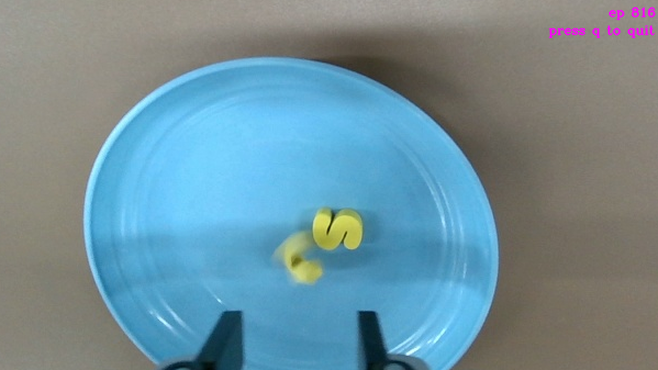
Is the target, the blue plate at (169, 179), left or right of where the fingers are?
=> left
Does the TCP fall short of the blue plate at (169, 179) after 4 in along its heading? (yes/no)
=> no
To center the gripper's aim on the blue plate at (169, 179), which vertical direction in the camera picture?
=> up
